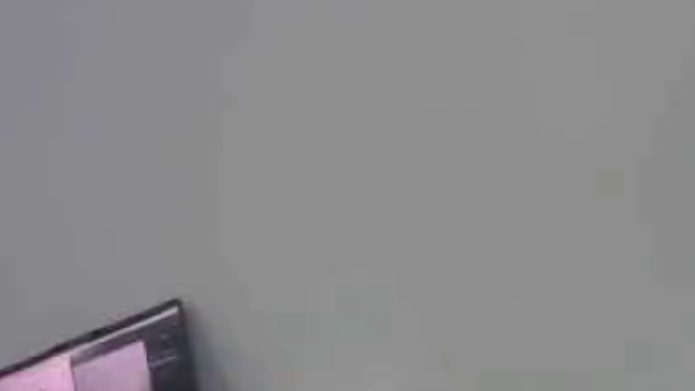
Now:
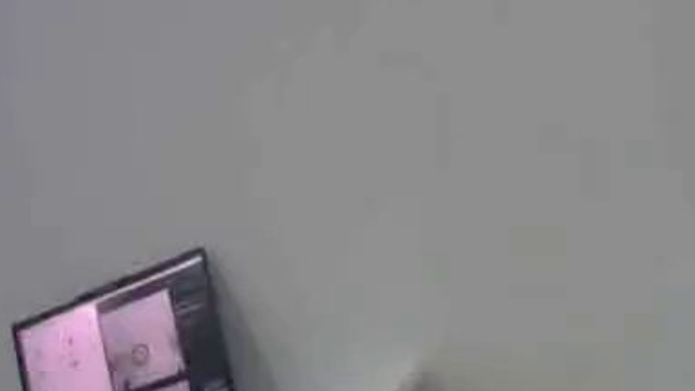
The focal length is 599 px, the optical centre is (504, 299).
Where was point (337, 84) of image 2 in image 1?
[318, 140]
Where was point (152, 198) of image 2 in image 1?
[132, 249]
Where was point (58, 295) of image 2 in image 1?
[33, 347]
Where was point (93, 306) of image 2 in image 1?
[66, 357]
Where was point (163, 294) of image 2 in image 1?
[139, 345]
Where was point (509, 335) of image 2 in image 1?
[486, 387]
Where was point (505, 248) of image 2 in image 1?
[482, 301]
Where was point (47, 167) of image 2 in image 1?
[28, 218]
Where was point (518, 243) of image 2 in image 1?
[494, 295]
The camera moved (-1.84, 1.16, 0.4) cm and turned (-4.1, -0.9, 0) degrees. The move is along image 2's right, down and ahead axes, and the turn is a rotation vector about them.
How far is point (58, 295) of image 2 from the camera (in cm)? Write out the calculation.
In image 1: (33, 347)
Lens distortion: small
With the camera's turn undone = (33, 347) rotated by (4.1, 0.9, 0) degrees = (49, 304)
Shift in x = 49 − 58 = -9 px, too small to triangulate
Estimated depth ≈ 90.1 cm
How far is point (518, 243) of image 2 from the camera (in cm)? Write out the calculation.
In image 1: (494, 295)
Lens distortion: small
With the camera's turn undone = (494, 295) rotated by (4.1, 0.9, 0) degrees = (503, 252)
Shift in x = 503 − 518 = -15 px
Pixels from centre = 503 − 504 = -1 px
Depth = (focal length × move right − pixels from centre × move ahead) ÷ shift = (599 × (-1.84) − (-1) × 0.4) ÷ (-15) = (-1102.16 − (-0.4)) ÷ (-15) = -1101.76 ÷ (-15) = 73.5 cm
